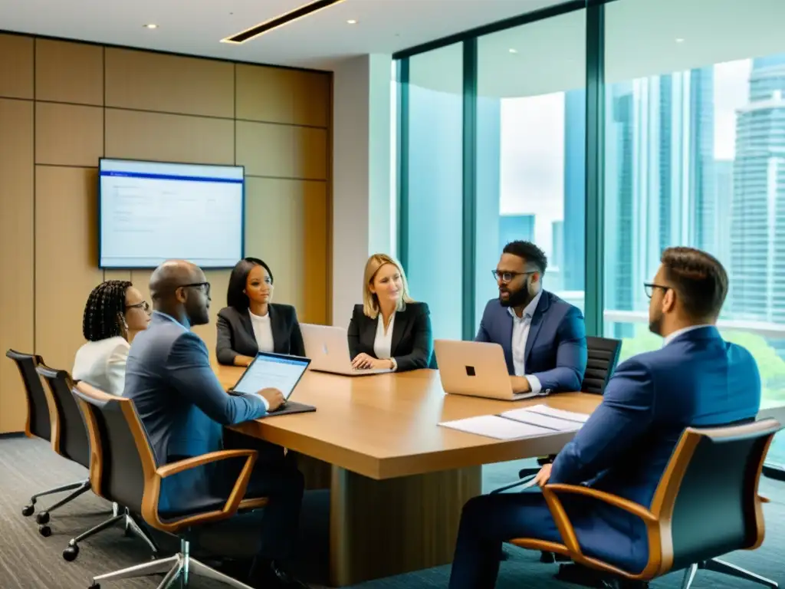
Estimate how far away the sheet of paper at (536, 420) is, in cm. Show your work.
Endpoints: (504, 412), (579, 429)
True span ≈ 29.9 cm
Apparent span = √((579 − 504)² + (429 − 412)²) = 77 px
Focal length ≈ 950 px
Distance from the camera = focal length × true span ÷ apparent span = 950 × 29.9 ÷ 77 = 368.9 cm
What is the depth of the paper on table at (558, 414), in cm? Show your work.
Endpoints: (528, 406), (587, 419)
True span ≈ 24.7 cm
Apparent span = √((587 − 528)² + (419 − 406)²) = 60 px
Distance from the camera = focal length × true span ÷ apparent span = 950 × 24.7 ÷ 60 = 391.1 cm
